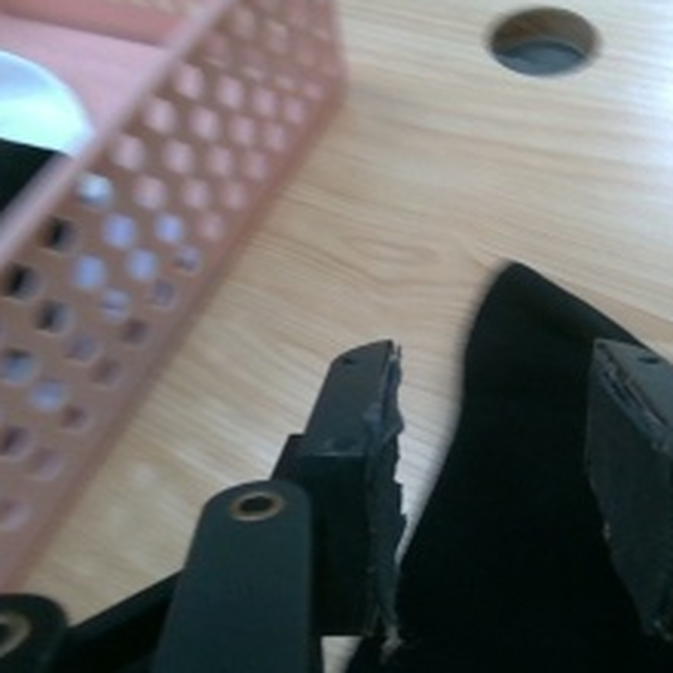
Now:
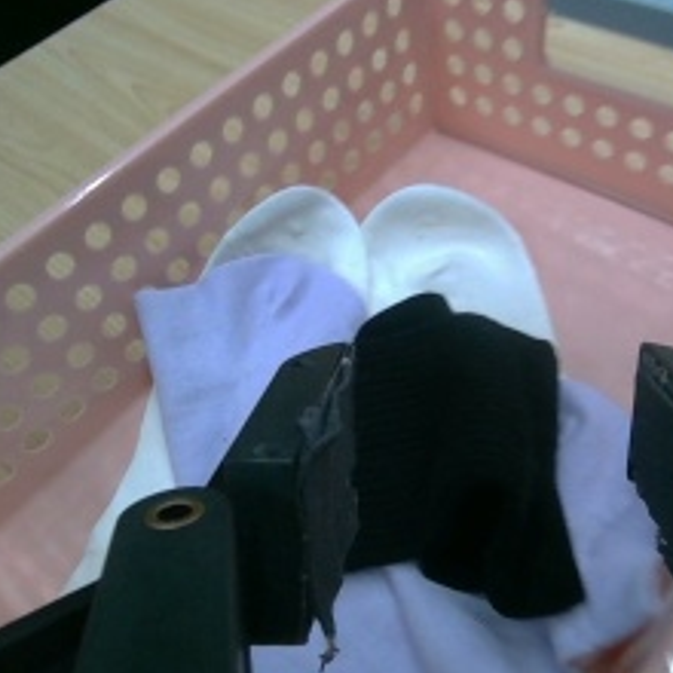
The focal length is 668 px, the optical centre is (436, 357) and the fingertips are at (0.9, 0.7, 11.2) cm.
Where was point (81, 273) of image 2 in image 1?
out of view
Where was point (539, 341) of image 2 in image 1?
[46, 150]
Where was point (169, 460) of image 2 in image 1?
out of view
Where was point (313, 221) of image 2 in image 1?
out of view
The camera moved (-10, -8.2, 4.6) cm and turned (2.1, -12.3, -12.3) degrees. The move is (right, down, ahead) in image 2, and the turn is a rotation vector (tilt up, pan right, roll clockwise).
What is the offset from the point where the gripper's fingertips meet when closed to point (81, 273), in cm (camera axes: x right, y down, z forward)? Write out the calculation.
Same point in image 1: out of view, so can't triangulate
Depth: about 21.5 cm
Right of the camera = (x - centre x) * depth / focal length = (81 - 436) * 21.5 / 668 = -11.4 cm
Down from the camera = (y - centre y) * depth / focal length = (273 - 357) * 21.5 / 668 = -2.7 cm
Offset = (right, down, depth) - fingertips = (-11.4, -2.7, 21.5) - (0.9, 0.7, 11.2) = (-12.3, -3.4, 10.3) cm
Between the fingers? no
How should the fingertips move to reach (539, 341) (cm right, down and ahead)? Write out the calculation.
Same point in image 1: (46, 150)
Lens distortion: small
Without the rotation = (46, 150) rotated by (-2.1, 12.3, 12.3) degrees = (265, 137)
Parallax in x = 265 - 539 = -274 px
Pixels from centre = 265 - 436 = -171 px
Depth = (focal length * move right - pixels from centre * move ahead) / parallax = (668 * (-10) - (-171) * 4.6) / (-274) = (-6680 - (-786.6)) / (-274) = -5893.4 / (-274) = 21.5 cm
Right of the camera = (x - centre x) * depth / focal length = (539 - 436) * 21.5 / 668 = 3.3 cm
Down from the camera = (y - centre y) * depth / focal length = (341 - 357) * 21.5 / 668 = -0.5 cm
Offset = (right, down, depth) - fingertips = (3.3, -0.5, 21.5) - (0.9, 0.7, 11.2) = (2.4, -1.2, 10.3) cm
Between the fingers? no
